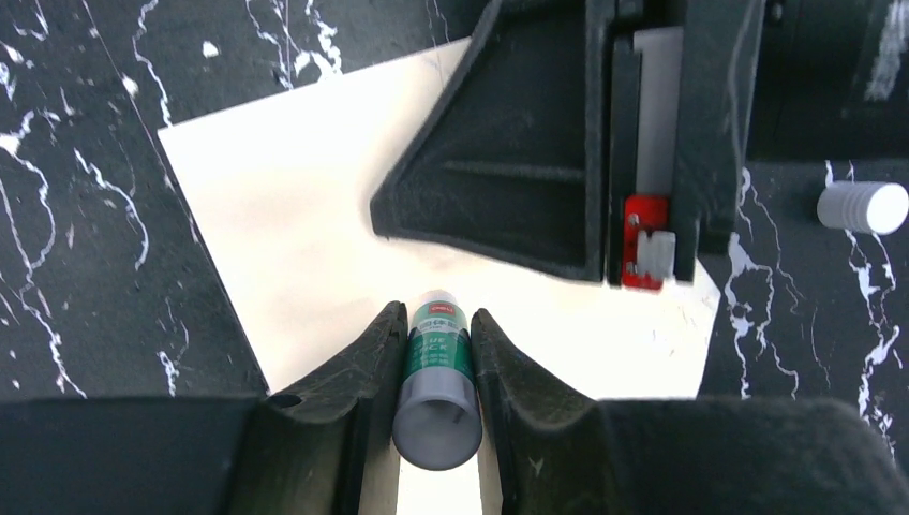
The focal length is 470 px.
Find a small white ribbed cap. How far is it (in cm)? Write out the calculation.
Pixel: (861, 207)
Opposite edges: (862, 233), (863, 181)
Apparent size = sqrt((863 - 862)^2 + (233 - 181)^2) = 52 px
True size ≈ 2.1 cm
Depth = focal length * true size / apparent size = 470 * 2.1 / 52 = 19.0 cm
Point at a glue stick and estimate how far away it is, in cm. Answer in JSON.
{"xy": [436, 376], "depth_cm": 10.7}
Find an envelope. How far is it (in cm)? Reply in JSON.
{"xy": [301, 236], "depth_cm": 16.1}
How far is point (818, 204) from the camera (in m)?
0.20
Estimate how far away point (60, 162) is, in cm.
14.4
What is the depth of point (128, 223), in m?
0.15
